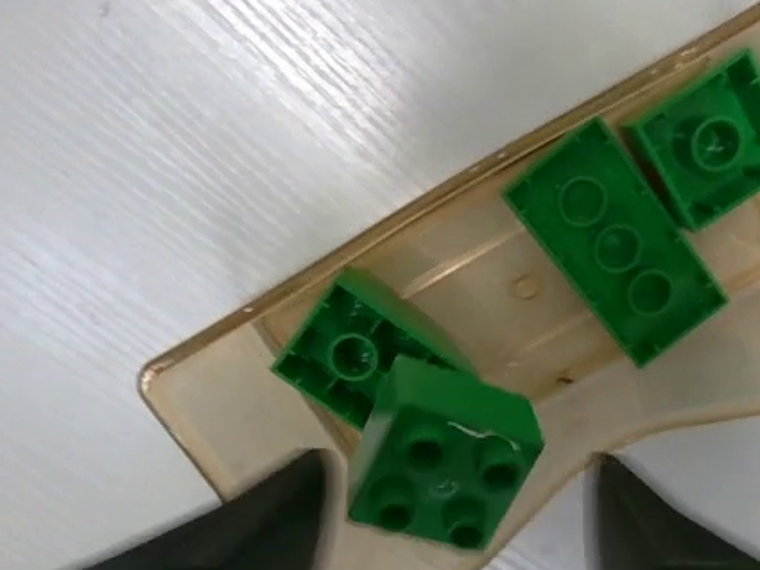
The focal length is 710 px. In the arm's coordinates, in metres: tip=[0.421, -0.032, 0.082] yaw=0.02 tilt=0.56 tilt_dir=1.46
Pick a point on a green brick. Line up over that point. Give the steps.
Green brick: at (450, 447)
Where the gripper would land: (448, 470)
Gap right in the image ≈ 0.000 m
Gap up in the image ≈ 0.014 m
Image right, in the arm's axes = (cos(yaw), sin(yaw)) = (cos(0.02), sin(0.02)) = (1.000, 0.020)
Image up, in the arm's axes = (-sin(yaw), cos(yaw)) = (-0.020, 1.000)
Move = gap right × image right + gap up × image up = 0.000 × (1.000, 0.020) + 0.014 × (-0.020, 1.000) = (0.000, 0.014) m
Target = tip + move = (0.421, -0.032) + (0.000, 0.014) = (0.421, -0.018) m
Distance to move = √(0.000² + 0.014²) = 0.014 m
Lined up before the move (within 0.02 m)? 0.014 < 0.02, so yes
